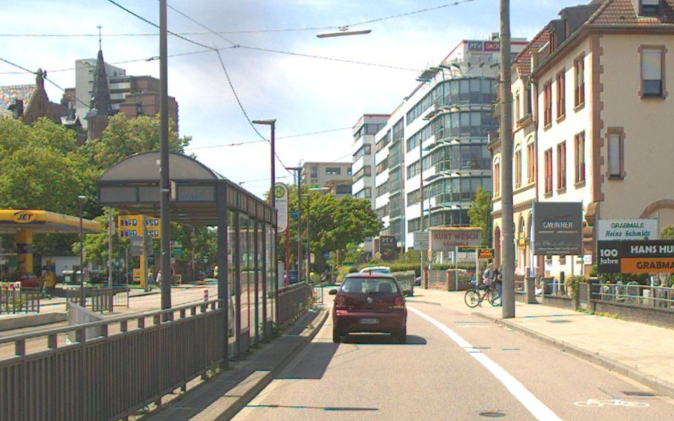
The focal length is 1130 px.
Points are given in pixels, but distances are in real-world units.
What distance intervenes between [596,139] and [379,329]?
2739cm

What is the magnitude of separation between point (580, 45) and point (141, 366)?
4246 centimetres

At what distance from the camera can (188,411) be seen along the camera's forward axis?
11872 mm

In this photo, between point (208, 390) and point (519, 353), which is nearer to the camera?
point (208, 390)

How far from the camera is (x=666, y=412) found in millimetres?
12427

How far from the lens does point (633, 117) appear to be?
48407 mm

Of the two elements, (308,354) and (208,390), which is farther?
(308,354)

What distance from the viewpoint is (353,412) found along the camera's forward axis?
1258 cm

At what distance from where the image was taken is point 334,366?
61.8 feet

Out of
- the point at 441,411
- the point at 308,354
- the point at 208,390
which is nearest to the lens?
the point at 441,411

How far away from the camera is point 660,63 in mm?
48652

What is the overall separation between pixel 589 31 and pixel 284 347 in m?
30.9

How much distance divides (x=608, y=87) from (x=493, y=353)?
29.3 metres

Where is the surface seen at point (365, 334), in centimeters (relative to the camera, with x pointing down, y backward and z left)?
(248, -2355, -59)

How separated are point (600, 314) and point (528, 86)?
3144 centimetres

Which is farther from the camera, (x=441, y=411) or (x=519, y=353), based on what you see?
(x=519, y=353)

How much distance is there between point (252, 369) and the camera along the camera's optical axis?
16.7 m

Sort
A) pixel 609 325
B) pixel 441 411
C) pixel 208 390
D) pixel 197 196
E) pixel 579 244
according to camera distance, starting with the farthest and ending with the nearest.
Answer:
pixel 579 244 → pixel 609 325 → pixel 197 196 → pixel 208 390 → pixel 441 411

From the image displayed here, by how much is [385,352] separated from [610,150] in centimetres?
2882

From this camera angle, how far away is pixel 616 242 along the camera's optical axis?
35.4 m

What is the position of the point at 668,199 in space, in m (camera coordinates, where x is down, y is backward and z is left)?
(-0.48, -48.29, -14.38)

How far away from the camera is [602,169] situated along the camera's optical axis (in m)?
48.3

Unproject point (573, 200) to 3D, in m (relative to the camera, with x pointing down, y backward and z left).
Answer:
(-0.48, -52.11, -11.01)
